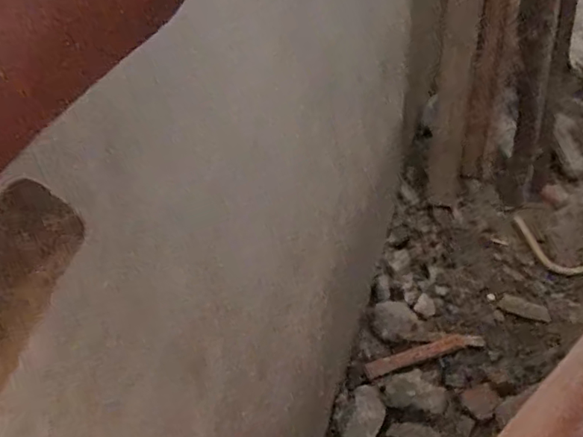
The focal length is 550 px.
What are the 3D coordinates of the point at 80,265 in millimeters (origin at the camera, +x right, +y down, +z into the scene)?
(-307, 69, 808)

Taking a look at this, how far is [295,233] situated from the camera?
41.97 inches

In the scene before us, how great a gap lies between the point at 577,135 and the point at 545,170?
0.406 meters

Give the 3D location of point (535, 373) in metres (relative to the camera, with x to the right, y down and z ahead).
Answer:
(0.657, 0.417, 1.458)

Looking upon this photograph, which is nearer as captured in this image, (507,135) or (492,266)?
(492,266)

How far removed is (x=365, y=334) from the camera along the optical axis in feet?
5.212

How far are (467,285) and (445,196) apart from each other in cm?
41.3

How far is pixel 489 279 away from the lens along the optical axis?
173.9 centimetres

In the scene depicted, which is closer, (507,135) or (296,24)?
(296,24)

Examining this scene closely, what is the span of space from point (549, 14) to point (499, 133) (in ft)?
1.578

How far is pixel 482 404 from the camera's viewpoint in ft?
4.636

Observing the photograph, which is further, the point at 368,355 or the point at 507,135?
the point at 507,135

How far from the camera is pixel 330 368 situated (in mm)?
1490

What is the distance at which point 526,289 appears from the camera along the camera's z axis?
1703mm

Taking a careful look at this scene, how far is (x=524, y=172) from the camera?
81.32 inches

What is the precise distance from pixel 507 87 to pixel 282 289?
4.973 feet

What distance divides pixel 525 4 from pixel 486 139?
531 mm

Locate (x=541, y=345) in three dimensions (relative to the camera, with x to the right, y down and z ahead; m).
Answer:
(0.703, 0.358, 1.523)

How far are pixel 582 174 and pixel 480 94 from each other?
0.489 metres

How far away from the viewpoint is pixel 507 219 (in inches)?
76.34

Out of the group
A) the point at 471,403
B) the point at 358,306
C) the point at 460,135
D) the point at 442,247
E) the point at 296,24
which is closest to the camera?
the point at 296,24

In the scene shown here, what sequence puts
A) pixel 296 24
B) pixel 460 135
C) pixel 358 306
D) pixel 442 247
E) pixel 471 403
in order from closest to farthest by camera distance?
1. pixel 296 24
2. pixel 471 403
3. pixel 358 306
4. pixel 442 247
5. pixel 460 135

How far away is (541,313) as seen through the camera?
1.626 meters
